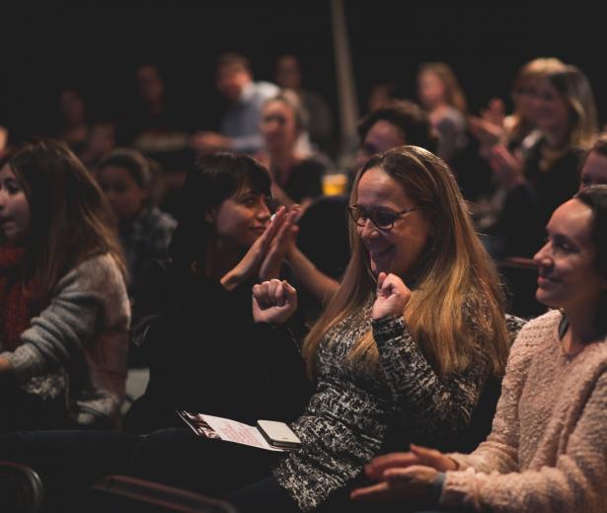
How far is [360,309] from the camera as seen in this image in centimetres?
240

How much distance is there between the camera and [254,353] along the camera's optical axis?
2623 mm

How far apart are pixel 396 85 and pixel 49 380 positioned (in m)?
7.77

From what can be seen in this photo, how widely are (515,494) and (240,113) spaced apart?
19.8ft

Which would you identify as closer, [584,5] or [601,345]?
[601,345]

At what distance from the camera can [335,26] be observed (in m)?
9.85

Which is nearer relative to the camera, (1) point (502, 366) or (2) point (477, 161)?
(1) point (502, 366)

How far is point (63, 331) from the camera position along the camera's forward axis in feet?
9.42

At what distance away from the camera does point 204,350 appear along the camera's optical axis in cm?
270

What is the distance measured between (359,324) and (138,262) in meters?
2.27

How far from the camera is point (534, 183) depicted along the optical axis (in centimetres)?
421

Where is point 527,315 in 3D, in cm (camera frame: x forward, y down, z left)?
(331, 20, -76)

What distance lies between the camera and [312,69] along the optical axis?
421 inches

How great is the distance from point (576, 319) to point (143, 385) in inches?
89.0

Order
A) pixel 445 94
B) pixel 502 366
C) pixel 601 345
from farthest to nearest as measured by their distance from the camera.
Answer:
pixel 445 94 > pixel 502 366 > pixel 601 345

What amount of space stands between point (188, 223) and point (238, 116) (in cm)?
468

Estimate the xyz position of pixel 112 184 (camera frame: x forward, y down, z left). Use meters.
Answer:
(4.38, -0.32, 0.86)

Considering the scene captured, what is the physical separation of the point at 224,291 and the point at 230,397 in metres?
0.30

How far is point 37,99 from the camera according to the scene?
349 inches

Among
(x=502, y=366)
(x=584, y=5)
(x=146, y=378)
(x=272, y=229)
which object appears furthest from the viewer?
(x=584, y=5)

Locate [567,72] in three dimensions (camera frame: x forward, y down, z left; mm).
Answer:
(4375, -827, -1184)

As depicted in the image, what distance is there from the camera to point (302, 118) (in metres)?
5.79
